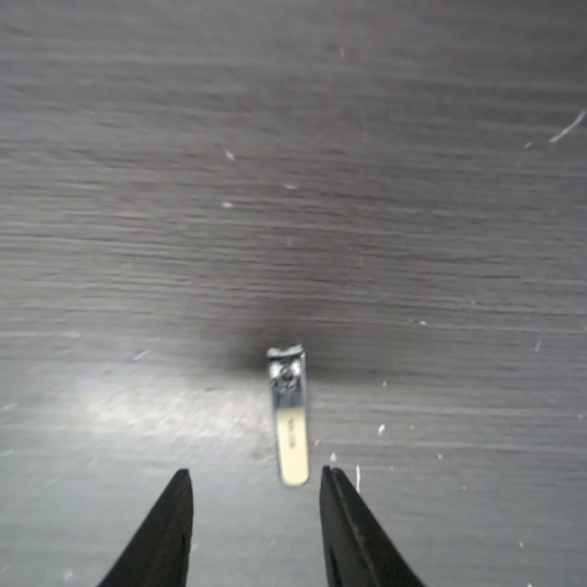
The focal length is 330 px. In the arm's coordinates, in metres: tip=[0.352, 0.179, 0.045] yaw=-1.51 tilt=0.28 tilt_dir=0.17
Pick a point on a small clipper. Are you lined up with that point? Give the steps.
Small clipper: pixel (286, 359)
Going straight down, the gripper lands at: (274, 422)
Error right in the picture ~ 0.003 m
Error up in the picture ~ 0.024 m
Picture right, in the arm's axes = (cos(yaw), sin(yaw)) = (cos(-1.51), sin(-1.51)) = (0.061, -0.998)
Picture up, in the arm's axes = (-sin(yaw), cos(yaw)) = (0.998, 0.061)
Move = error right * picture right + error up * picture up = 0.003 * (0.061, -0.998) + 0.024 * (0.998, 0.061) = (0.024, -0.002) m
New position = tip + move = (0.352, 0.179) + (0.024, -0.002) = (0.376, 0.177) m
Length of the move = sqrt(0.024**2 + (-0.002)**2) = 0.024 m
Lined up (within 0.02 m)? 0.024 >= 0.02, so no
